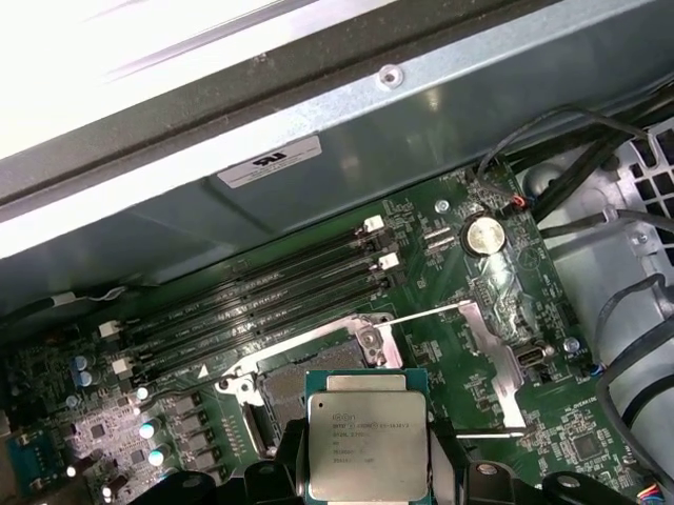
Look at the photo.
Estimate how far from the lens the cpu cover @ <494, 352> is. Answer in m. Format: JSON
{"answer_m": 0.217}
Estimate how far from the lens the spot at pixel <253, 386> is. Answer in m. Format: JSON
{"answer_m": 0.220}
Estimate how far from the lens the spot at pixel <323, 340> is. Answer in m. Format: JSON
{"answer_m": 0.224}
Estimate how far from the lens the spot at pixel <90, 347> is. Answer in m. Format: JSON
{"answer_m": 0.229}
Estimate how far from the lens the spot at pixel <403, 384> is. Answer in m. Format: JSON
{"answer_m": 0.153}
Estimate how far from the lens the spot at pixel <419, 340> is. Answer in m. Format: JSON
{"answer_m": 0.224}
